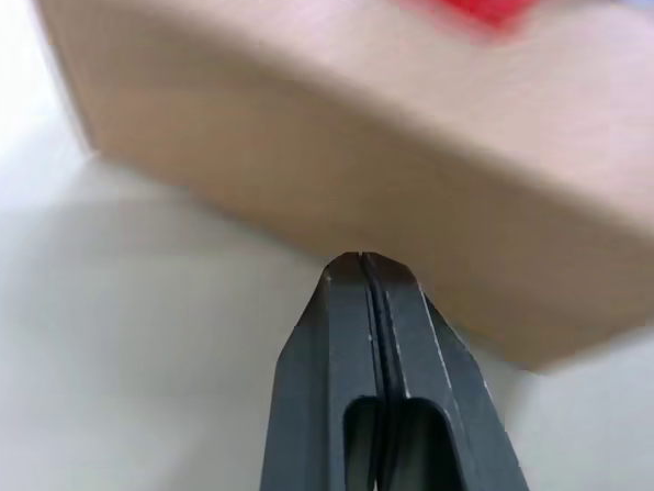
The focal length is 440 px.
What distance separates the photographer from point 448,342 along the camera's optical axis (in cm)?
6.5

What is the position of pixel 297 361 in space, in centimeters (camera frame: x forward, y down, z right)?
(6.3, 1.7, -0.4)

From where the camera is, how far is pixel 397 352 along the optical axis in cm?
6.2

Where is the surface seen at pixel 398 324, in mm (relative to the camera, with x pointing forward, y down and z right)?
(66, 12, 11)

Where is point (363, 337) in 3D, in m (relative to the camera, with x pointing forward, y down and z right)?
(0.064, 0.014, 0.005)

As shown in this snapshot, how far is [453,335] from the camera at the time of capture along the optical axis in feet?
0.22

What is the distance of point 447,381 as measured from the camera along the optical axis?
59 mm

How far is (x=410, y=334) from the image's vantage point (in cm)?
6.4

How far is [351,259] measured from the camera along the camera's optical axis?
0.249ft

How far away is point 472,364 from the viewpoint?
2.50 inches

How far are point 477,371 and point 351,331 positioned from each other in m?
0.02

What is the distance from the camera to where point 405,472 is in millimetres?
61

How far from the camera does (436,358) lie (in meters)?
0.06
